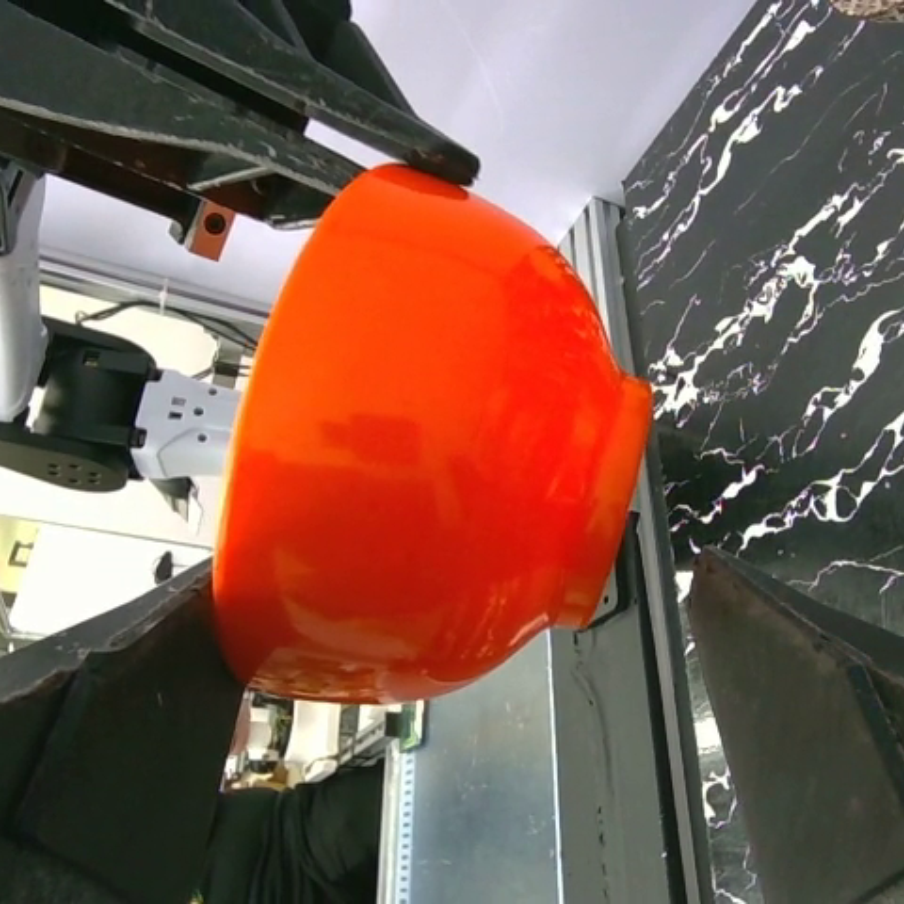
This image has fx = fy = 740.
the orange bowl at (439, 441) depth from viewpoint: 0.109 meters
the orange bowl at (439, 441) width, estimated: 0.064 meters
